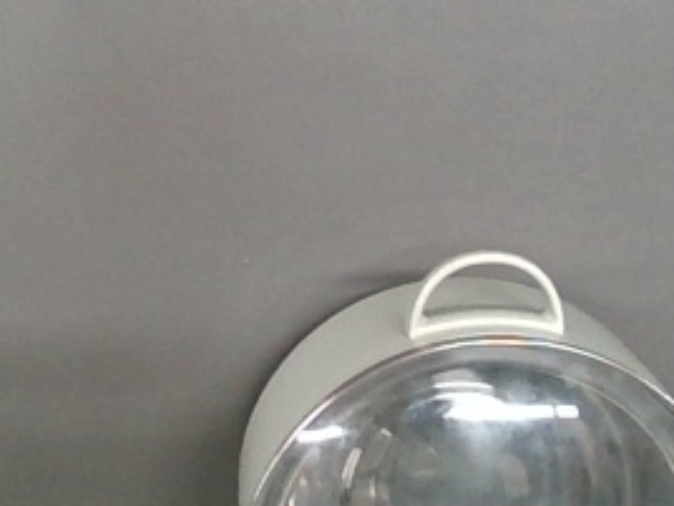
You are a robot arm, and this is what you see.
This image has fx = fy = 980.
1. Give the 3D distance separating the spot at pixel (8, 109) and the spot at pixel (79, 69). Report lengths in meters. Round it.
0.05 meters
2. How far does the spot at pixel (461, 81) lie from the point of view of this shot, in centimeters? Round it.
56 centimeters
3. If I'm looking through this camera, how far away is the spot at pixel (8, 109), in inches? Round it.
21 inches
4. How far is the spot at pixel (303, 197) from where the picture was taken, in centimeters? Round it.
56 centimeters
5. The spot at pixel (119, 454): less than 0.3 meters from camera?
nope
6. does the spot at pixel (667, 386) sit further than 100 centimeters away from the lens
nope
